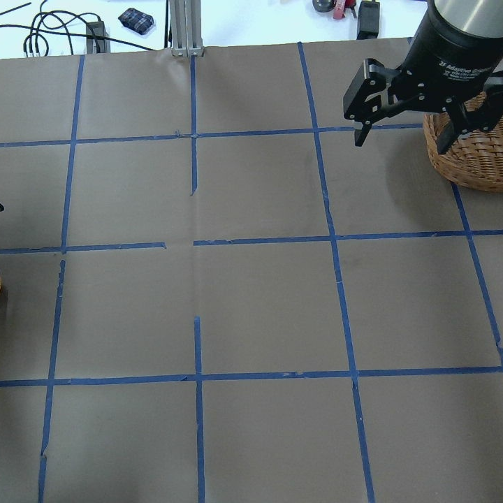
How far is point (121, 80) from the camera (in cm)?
105.1
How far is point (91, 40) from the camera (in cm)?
116.7
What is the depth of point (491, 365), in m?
0.770
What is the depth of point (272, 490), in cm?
71.3
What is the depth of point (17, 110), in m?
1.037
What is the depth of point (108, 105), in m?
1.031
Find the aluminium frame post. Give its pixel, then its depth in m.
(186, 28), 0.999 m
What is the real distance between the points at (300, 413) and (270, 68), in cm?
70.5
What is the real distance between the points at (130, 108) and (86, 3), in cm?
45.4
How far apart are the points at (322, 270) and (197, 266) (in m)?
0.218
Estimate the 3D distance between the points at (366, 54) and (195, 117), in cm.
39.8
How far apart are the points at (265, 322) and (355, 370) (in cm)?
15.9
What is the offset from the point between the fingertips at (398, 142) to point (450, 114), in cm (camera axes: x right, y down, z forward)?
2.0, -1.2, -7.2
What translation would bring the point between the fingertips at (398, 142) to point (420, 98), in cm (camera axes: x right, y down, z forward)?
-1.8, -2.3, -8.7
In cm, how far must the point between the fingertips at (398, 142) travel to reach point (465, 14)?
19.1
